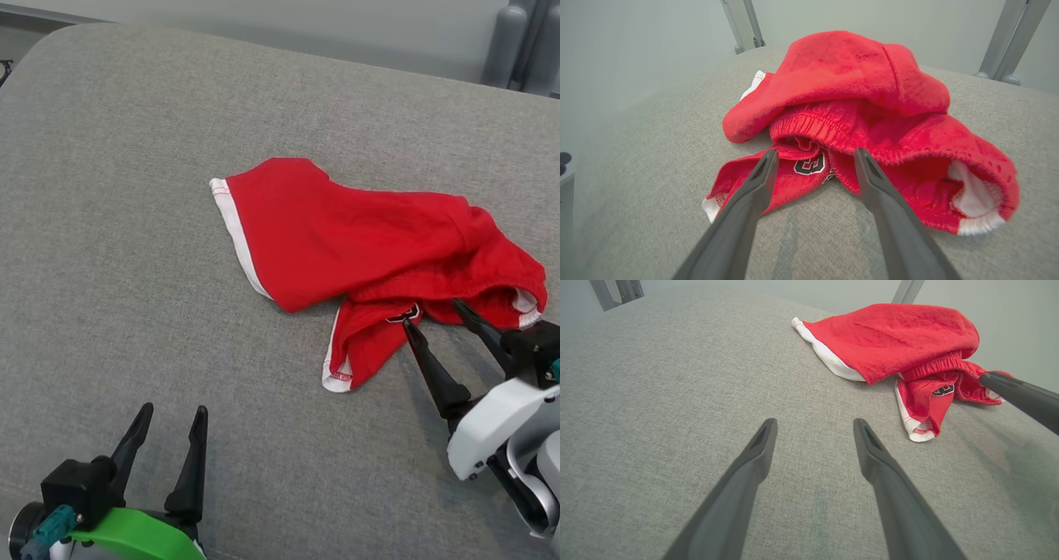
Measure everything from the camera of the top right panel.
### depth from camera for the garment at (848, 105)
Somewhere near 0.130 m.

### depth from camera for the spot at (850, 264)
Somewhere near 0.111 m.

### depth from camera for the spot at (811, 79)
Somewhere near 0.135 m.

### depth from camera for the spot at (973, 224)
Somewhere near 0.101 m.

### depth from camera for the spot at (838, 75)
Somewhere near 0.126 m.

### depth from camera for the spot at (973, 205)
Somewhere near 0.103 m.

